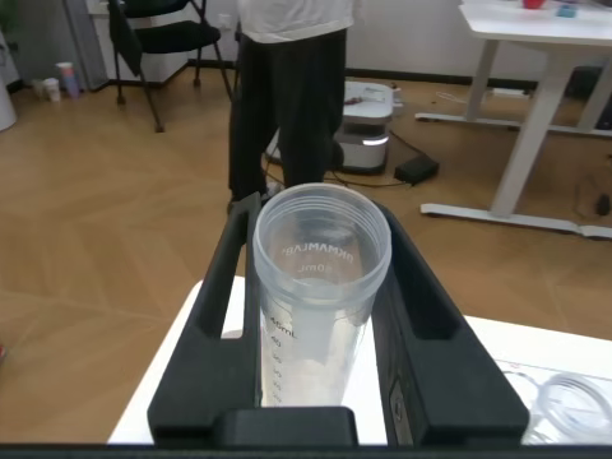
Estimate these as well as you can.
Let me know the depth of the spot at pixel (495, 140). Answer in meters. Estimated at 2.261 m.
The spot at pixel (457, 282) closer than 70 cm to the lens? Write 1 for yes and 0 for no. 0
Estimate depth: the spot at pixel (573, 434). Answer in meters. 0.301 m.
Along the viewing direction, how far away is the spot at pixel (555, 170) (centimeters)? The camera is 205.4 cm from the spot at pixel (555, 170).
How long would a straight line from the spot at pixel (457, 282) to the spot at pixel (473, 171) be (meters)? roughly 0.796 m
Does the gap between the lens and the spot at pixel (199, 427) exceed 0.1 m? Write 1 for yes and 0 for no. 0
